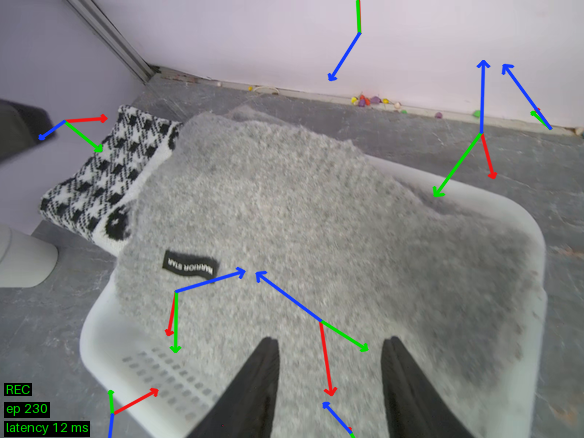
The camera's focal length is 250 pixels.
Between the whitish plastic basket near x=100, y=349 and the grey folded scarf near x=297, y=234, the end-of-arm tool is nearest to the grey folded scarf.
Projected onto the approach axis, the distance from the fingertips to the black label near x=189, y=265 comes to 0.107 m.
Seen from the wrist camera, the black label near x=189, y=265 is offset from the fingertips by 0.120 m left.
